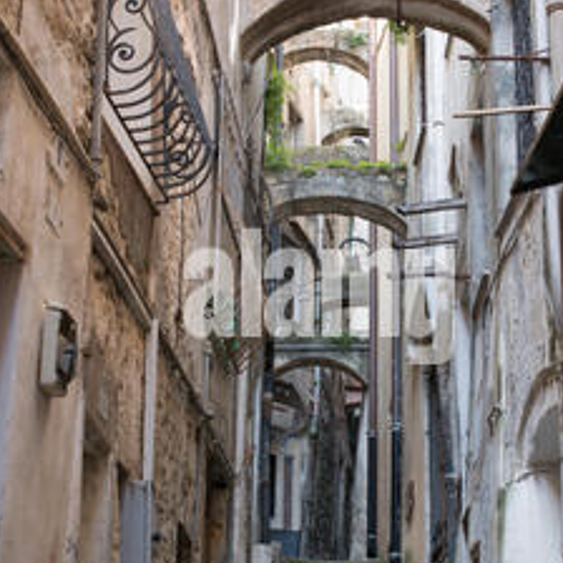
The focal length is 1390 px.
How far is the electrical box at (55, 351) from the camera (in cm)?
472.3
